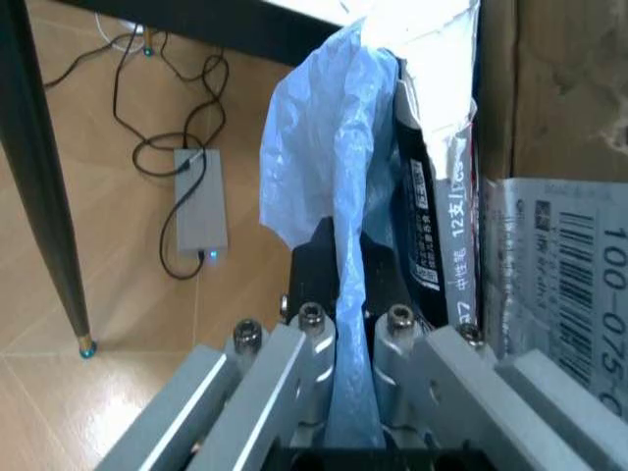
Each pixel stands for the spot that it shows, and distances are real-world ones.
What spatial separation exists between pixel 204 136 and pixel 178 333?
0.48 metres

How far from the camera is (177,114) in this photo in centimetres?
102.2

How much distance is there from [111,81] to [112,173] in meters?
0.26

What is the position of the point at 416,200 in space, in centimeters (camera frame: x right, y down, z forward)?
(4.1, -1.2, 12.5)

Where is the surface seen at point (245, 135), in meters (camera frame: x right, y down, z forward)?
(-0.225, -0.269, 1.079)

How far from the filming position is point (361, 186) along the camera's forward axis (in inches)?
4.07

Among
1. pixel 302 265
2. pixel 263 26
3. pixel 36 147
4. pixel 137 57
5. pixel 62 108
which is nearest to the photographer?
pixel 302 265

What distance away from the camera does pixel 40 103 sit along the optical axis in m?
0.33

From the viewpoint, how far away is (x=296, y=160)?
0.472ft

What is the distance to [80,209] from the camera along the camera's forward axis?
83.2 centimetres

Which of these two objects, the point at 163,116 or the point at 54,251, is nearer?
the point at 54,251

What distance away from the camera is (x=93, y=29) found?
102.9cm

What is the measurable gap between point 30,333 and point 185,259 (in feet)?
1.15

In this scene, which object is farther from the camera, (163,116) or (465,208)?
(163,116)

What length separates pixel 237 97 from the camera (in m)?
1.13

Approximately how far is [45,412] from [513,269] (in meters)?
0.88

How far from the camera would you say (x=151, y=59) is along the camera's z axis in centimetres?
106.1
